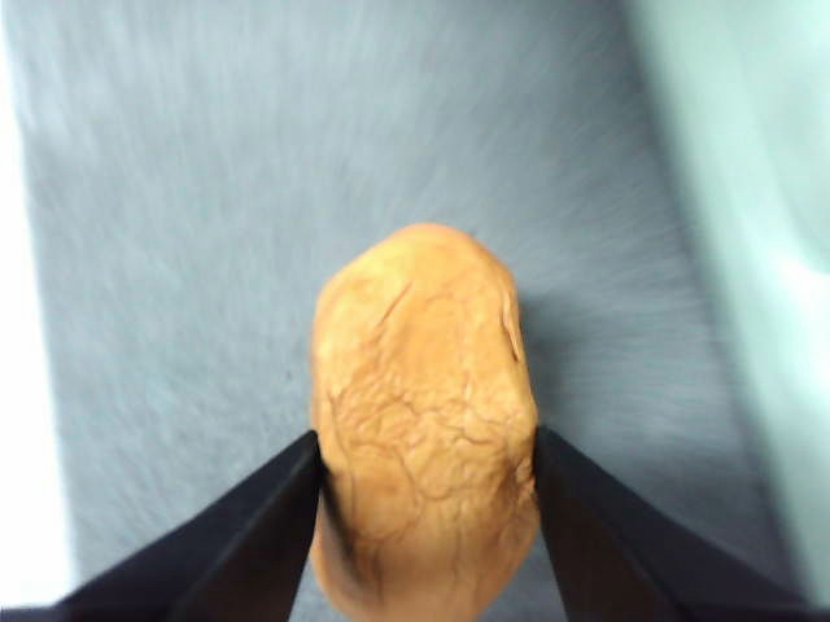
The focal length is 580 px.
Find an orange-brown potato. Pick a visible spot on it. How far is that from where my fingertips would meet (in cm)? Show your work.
Where the fingertips would meet: pixel (430, 449), depth: about 12.3 cm
Orange-brown potato: pixel (424, 408), depth: about 11.5 cm
Forward = object depth - fingertip depth = 11.5 - 12.3 = -0.8 cm
Right of the fingertips: about -0.1 cm
Down from the fingertips: about -1.0 cm
Straight-line distance = sqrt(forward^2 + right^2 + down^2) = sqrt((-0.8)^2 + (-0.1)^2 + (-1.0)^2) = 1.3 cm
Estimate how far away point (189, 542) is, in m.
0.080
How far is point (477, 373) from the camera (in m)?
0.118
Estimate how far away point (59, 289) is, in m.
0.197
